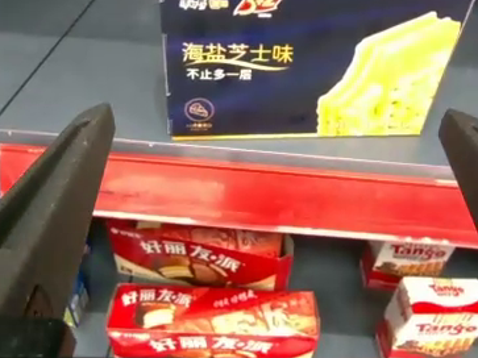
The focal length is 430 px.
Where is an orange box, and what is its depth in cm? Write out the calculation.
Pixel: (182, 323)
Opposite edges: (108, 321), (319, 323)
Size in the image = sqrt((319 - 108)^2 + (323 - 321)^2) = 211 px
True size: about 21.4 cm
Depth = focal length * true size / size in the image = 430 * 21.4 / 211 = 43.6 cm
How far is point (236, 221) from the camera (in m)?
0.247
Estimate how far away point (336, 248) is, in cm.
59.7
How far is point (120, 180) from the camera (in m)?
0.243
